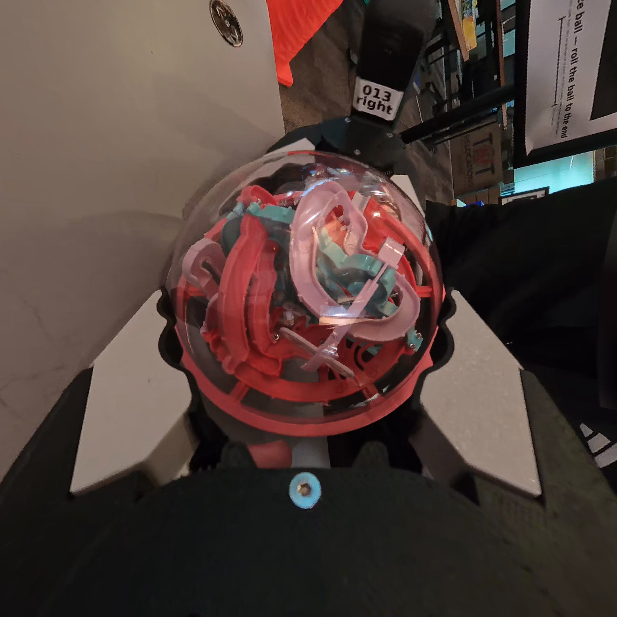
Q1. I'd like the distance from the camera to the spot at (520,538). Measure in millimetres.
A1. Approximately 47 millimetres

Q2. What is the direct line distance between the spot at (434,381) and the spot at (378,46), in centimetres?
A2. Approximately 22 centimetres

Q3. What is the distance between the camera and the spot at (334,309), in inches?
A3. Approximately 4 inches

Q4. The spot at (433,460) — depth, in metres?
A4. Approximately 0.07 metres

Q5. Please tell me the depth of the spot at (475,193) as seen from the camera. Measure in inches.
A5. Approximately 178 inches

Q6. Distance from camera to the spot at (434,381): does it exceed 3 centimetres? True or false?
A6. True

